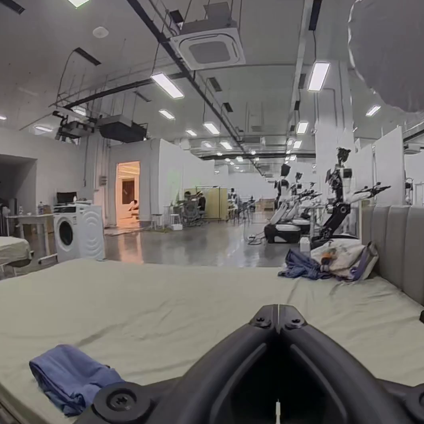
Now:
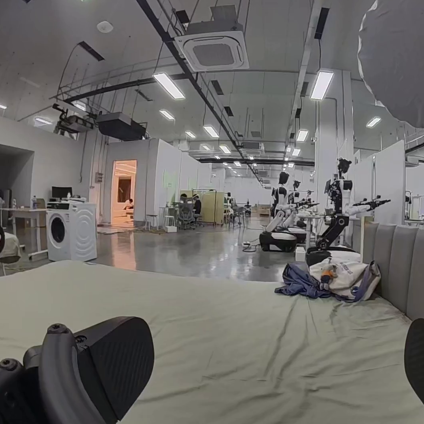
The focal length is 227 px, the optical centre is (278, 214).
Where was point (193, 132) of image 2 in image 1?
[194, 130]
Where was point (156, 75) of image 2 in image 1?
[153, 76]
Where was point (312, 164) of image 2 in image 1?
[313, 155]
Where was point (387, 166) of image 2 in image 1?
[386, 153]
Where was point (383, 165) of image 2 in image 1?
[382, 152]
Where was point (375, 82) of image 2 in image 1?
[365, 70]
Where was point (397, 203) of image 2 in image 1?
[398, 189]
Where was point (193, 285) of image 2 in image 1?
[200, 272]
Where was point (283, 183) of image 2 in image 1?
[285, 175]
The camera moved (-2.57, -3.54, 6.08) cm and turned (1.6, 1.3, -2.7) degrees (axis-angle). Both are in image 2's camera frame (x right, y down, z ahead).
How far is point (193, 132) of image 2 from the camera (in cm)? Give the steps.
Match in image 1: (194, 130)
Lens distortion: too large to triangulate
Depth: about 769.3 cm
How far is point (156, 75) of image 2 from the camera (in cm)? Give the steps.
Match in image 1: (153, 76)
Lens distortion: too large to triangulate
Depth: about 359.2 cm
